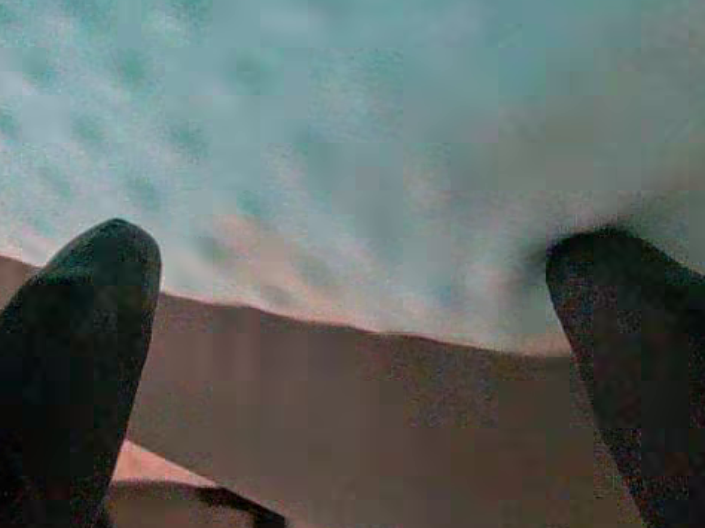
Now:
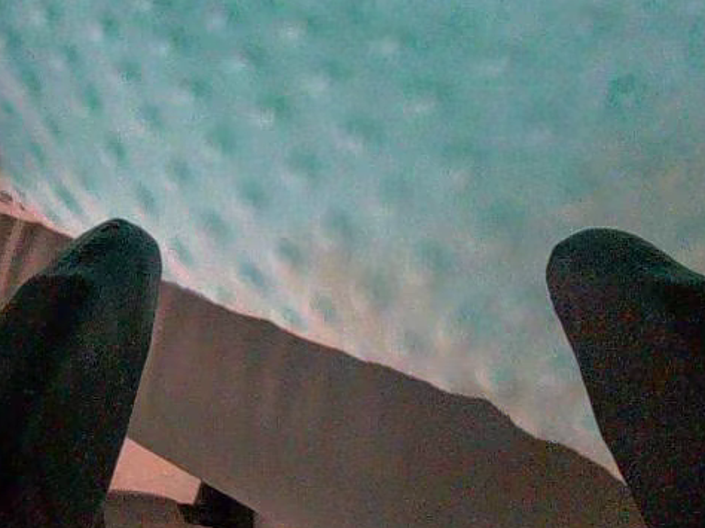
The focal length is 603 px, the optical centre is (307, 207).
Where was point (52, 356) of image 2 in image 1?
on the gripper
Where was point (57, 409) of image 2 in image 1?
on the gripper
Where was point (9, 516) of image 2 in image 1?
on the gripper
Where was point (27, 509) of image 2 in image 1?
on the gripper
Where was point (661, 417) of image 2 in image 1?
on the gripper
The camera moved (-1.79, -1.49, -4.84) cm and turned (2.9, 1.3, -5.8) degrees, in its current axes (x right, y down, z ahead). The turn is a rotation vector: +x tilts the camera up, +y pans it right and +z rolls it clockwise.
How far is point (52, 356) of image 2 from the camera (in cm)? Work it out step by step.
Same point in image 1: it moves with the camera, so can't triangulate
Estimated depth ≈ 6.5 cm
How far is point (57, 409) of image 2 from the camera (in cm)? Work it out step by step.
Same point in image 1: it moves with the camera, so can't triangulate
Estimated depth ≈ 6.2 cm
